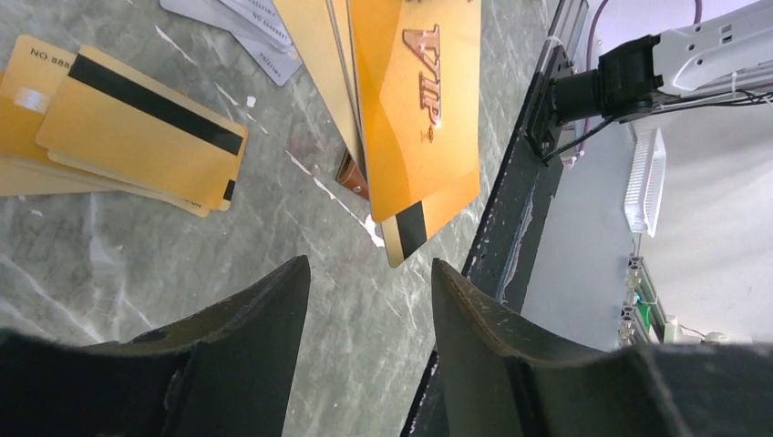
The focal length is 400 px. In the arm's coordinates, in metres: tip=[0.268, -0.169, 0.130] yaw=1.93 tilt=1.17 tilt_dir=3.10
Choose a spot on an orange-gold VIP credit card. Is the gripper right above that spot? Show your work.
Orange-gold VIP credit card: at (414, 36)
Going straight down, the gripper lands at: (369, 267)
Error right in the image ≈ -0.028 m (measured in the arm's xy plane; from this camera angle, the point appears right of the landing spot)
Error up in the image ≈ 0.060 m
Image right, in the arm's axes = (cos(yaw), sin(yaw)) = (cos(1.93), sin(1.93)) = (-0.352, 0.936)
Image up, in the arm's axes = (-sin(yaw), cos(yaw)) = (-0.936, -0.352)
Move = error right * image right + error up * image up = -0.028 * (-0.352, 0.936) + 0.060 * (-0.936, -0.352) = (-0.046, -0.047) m
Goal = tip + move = (0.268, -0.169) + (-0.046, -0.047) = (0.222, -0.216) m
Length of the move = sqrt((-0.046)^2 + (-0.047)^2) = 0.066 m
Lined up (within 0.02 m)? 0.066 >= 0.02, so no
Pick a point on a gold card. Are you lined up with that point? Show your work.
Gold card: at (127, 131)
Going straight down, the gripper lands at: (369, 267)
Error right in the image ≈ -0.066 m
Error up in the image ≈ 0.066 m
Image right, in the arm's axes = (cos(yaw), sin(yaw)) = (cos(1.93), sin(1.93)) = (-0.352, 0.936)
Image up, in the arm's axes = (-sin(yaw), cos(yaw)) = (-0.936, -0.352)
Move = error right * image right + error up * image up = -0.066 * (-0.352, 0.936) + 0.066 * (-0.936, -0.352) = (-0.039, -0.085) m
Goal = tip + move = (0.268, -0.169) + (-0.039, -0.085) = (0.229, -0.254) m
Length of the move = sqrt((-0.039)^2 + (-0.085)^2) = 0.094 m
Lined up (within 0.02 m)? 0.094 >= 0.02, so no
